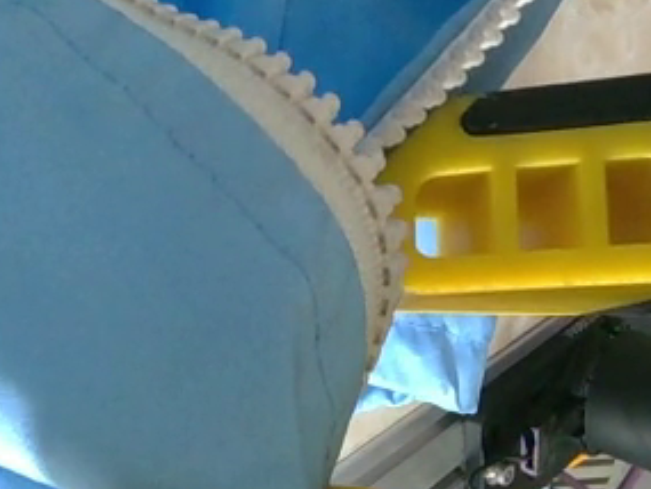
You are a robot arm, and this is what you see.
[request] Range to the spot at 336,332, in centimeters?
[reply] 8.0
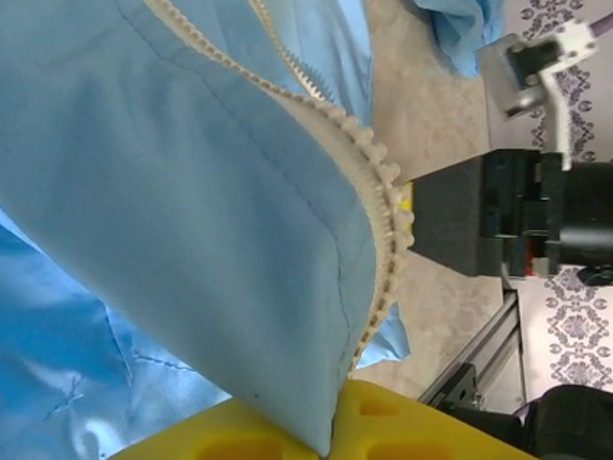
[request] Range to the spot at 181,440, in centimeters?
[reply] 7.2
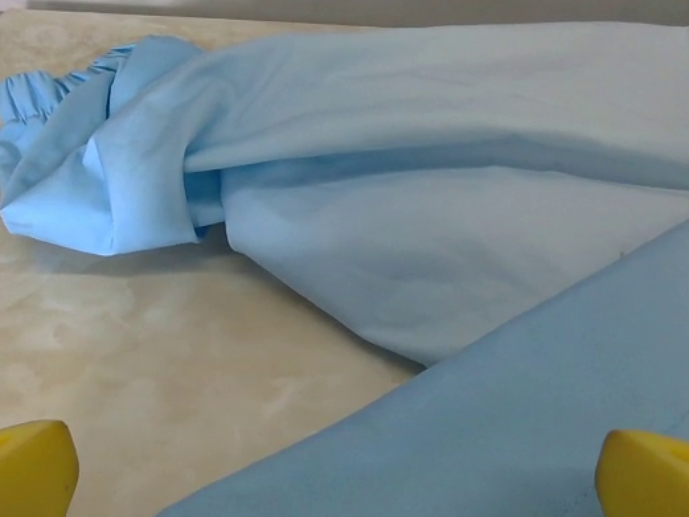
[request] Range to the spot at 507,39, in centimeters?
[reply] 24.2
